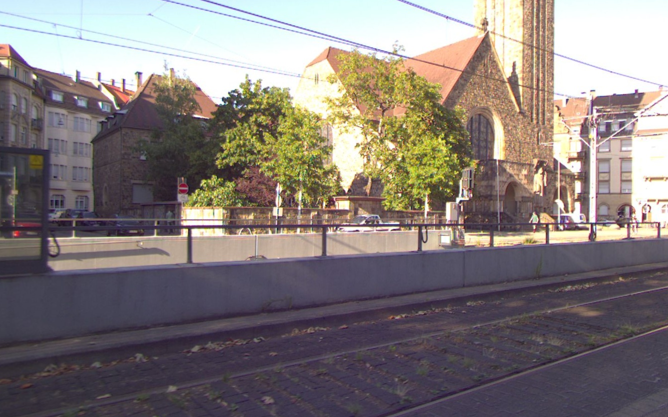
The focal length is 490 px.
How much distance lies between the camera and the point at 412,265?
810cm

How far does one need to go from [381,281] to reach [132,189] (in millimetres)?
45492

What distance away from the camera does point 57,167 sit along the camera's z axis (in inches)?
2764

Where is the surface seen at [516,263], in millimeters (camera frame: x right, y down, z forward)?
(3667, 1058, 9851)

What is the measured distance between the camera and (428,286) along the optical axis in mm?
7920

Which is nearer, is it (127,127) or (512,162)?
(127,127)

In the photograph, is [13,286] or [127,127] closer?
[13,286]

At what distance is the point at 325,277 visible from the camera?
702 centimetres

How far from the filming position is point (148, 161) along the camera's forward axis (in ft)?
160

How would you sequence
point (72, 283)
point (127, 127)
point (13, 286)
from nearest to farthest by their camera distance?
1. point (13, 286)
2. point (72, 283)
3. point (127, 127)

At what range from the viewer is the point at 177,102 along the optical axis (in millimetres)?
46147

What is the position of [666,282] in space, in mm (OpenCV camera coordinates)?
(6486, 1380, 9564)

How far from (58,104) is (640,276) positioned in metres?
76.8

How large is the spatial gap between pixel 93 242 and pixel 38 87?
6792 centimetres

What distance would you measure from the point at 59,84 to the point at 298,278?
78.7 m

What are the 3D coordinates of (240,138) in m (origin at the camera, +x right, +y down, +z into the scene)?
(-6.85, -4.93, 36.09)

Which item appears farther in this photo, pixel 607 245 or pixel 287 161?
pixel 287 161

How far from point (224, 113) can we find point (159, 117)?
11.4 m

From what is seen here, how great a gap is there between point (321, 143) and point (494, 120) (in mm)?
34288

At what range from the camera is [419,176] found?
32.4 metres

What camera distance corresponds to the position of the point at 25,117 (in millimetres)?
62532

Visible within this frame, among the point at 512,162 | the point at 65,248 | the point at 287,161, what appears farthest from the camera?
the point at 512,162

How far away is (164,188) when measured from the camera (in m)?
45.8
